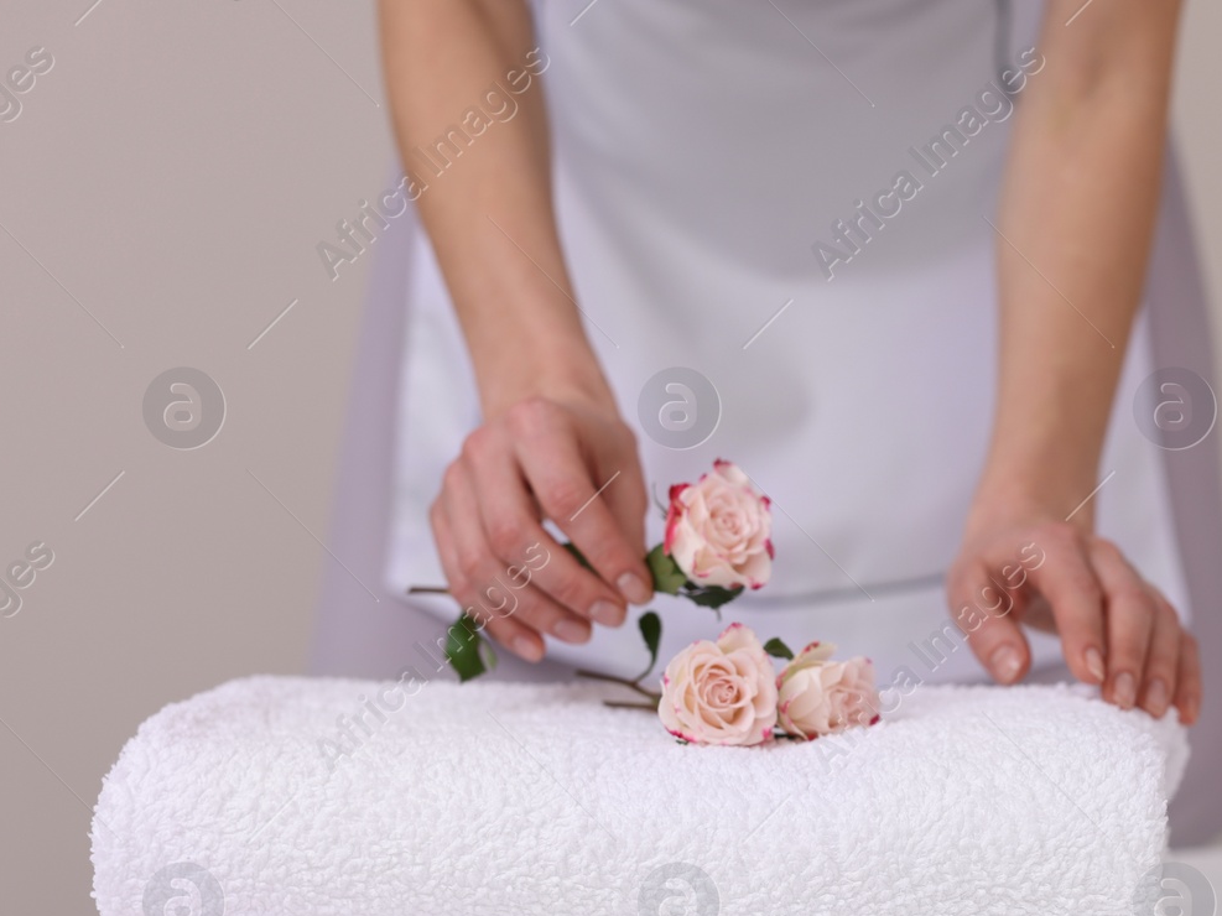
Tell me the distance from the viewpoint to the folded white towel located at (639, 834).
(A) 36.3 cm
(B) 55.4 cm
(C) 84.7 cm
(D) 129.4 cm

(C)

